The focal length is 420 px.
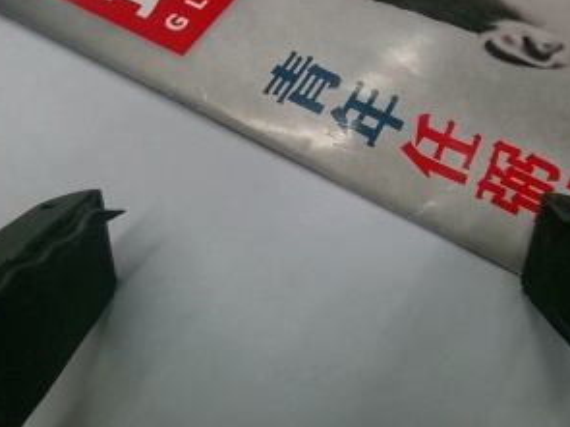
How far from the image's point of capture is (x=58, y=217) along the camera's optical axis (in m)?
0.07

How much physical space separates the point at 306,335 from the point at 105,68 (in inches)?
3.67

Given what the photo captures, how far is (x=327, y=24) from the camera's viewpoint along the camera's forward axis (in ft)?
0.40

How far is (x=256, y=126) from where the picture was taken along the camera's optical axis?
0.365 feet

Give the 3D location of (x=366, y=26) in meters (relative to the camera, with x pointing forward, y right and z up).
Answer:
(0.123, 0.024, 0.056)

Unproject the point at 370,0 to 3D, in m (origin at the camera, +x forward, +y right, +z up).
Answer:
(0.129, 0.026, 0.066)

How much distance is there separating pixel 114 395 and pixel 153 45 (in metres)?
0.09

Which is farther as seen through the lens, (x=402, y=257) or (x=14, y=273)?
(x=402, y=257)

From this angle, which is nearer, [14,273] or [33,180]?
[14,273]

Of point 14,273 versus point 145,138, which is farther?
point 145,138

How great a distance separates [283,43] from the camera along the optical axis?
12.1 centimetres

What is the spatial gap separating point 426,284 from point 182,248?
0.189ft

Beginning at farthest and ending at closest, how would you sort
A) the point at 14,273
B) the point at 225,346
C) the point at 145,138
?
the point at 145,138 → the point at 225,346 → the point at 14,273

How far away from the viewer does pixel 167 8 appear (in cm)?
12.5

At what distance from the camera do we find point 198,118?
114 millimetres

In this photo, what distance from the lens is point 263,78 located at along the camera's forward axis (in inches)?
4.58

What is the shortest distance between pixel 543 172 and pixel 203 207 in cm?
8.7

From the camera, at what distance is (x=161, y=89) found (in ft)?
0.38

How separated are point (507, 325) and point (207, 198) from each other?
7.6 centimetres

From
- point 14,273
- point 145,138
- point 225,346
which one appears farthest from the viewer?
point 145,138

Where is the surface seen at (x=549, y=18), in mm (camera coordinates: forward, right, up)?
(126, 81, 60)

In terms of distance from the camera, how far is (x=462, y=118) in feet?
0.36
